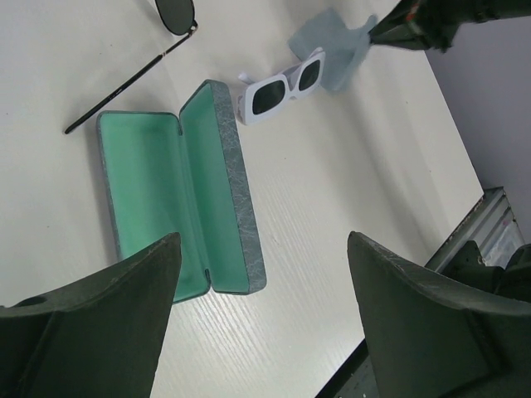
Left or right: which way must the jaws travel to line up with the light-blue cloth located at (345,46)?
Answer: Easy: right.
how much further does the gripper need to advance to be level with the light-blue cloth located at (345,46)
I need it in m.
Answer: Approximately 0.383 m.
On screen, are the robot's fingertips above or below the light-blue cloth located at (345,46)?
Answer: The robot's fingertips appear below the light-blue cloth located at (345,46) in the 2D image.
